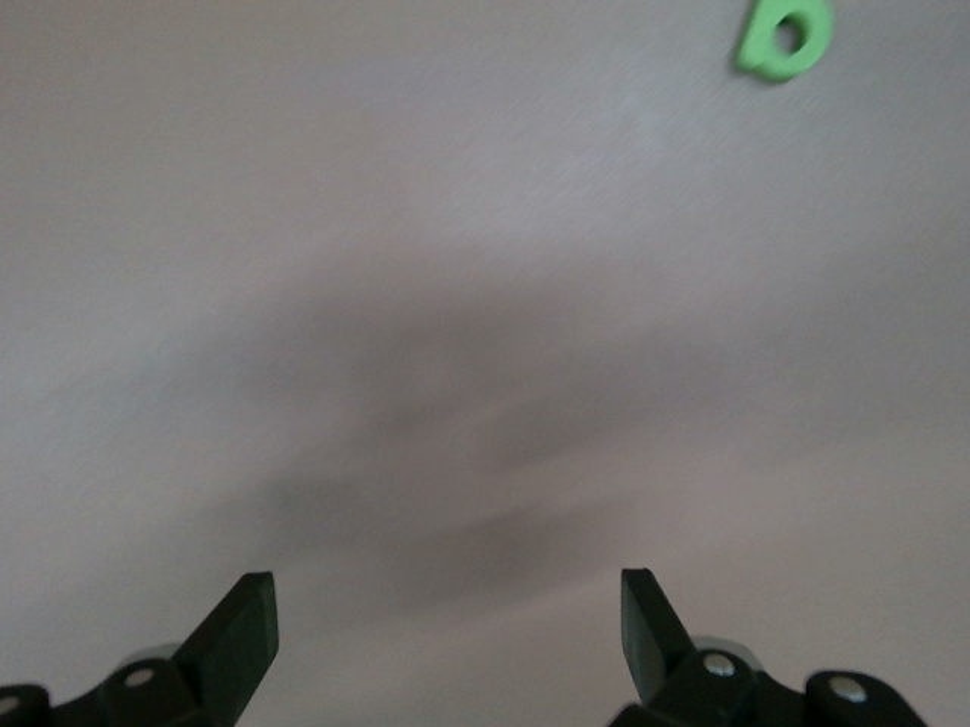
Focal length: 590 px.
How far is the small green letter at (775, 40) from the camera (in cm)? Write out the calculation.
True span ≈ 2.7 cm
Opposite edges: (741, 40), (829, 40)
Apparent span = 829 − 741 = 88 px
Distance from the camera = focal length × true span / apparent span = 590 × 2.7 / 88 = 18.1 cm
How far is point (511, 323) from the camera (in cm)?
21.5
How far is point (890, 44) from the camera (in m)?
0.190
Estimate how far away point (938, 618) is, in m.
0.232
